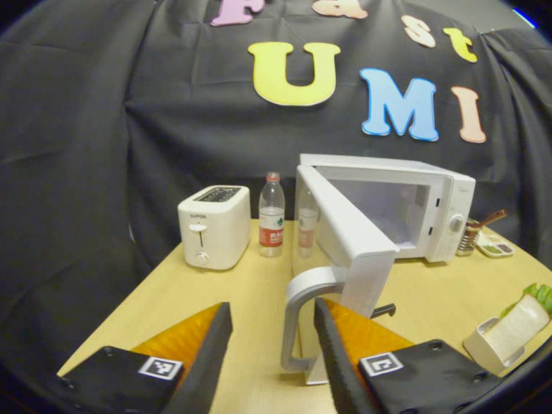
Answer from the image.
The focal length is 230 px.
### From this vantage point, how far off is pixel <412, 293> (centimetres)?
40.2 cm

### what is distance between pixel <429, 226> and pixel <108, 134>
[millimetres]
1039 mm

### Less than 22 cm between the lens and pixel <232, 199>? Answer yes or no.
no

